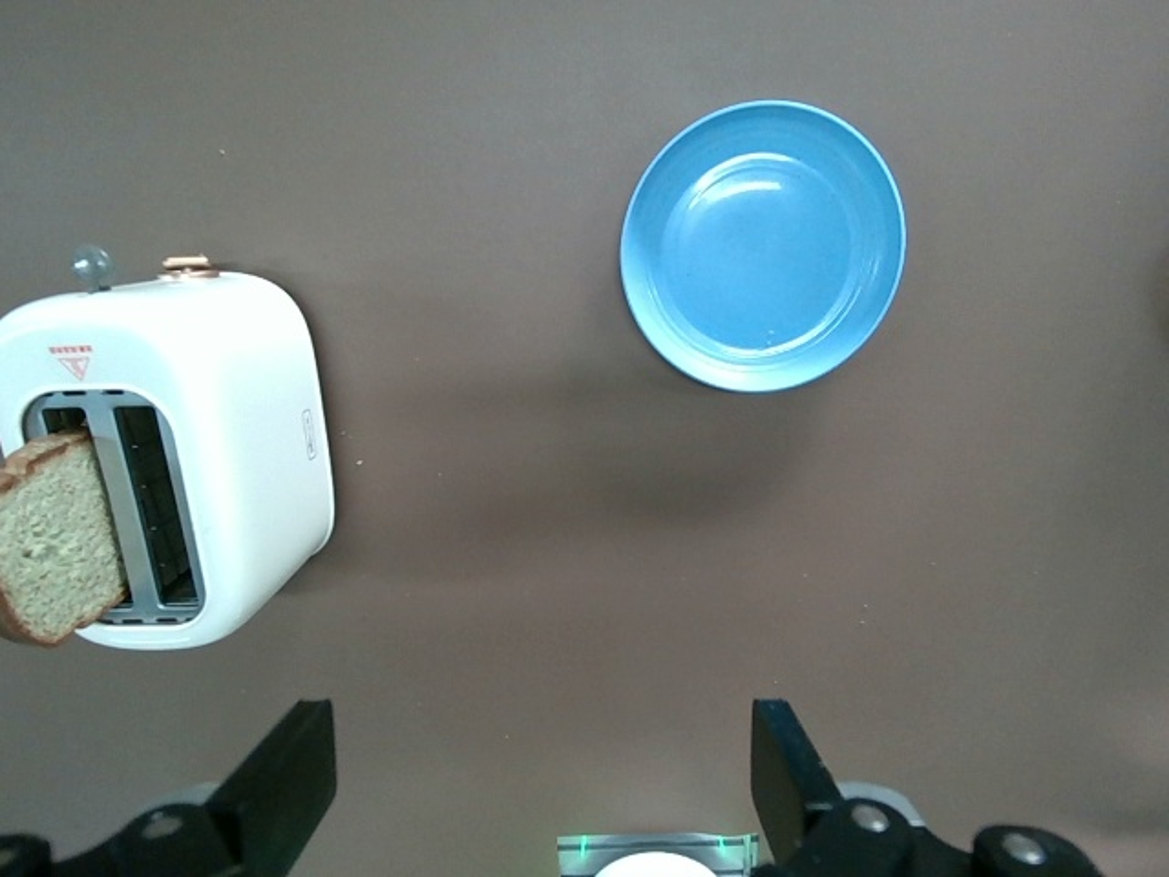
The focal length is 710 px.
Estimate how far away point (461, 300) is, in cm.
53.4
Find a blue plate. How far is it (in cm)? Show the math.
Position in the image: (764, 232)
Endpoints: (763, 103), (763, 390)
Size in the image = 390 - 103 = 287 px
Real size ≈ 19.6 cm
Distance from the camera = focal length * real size / size in the image = 710 * 19.6 / 287 = 48.5 cm
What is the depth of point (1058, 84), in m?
0.479
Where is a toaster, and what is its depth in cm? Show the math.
Position in the image: (185, 369)
Endpoints: (123, 285), (228, 633)
Size in the image = sqrt((228 - 123)^2 + (633 - 285)^2) = 363 px
Real size ≈ 21.8 cm
Distance from the camera = focal length * real size / size in the image = 710 * 21.8 / 363 = 42.6 cm
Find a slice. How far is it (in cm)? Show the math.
Position in the image: (63, 574)
Endpoints: (63, 432), (63, 638)
Size in the image = 638 - 432 = 206 px
Real size ≈ 11.6 cm
Distance from the camera = focal length * real size / size in the image = 710 * 11.6 / 206 = 40.0 cm
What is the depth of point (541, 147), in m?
0.500
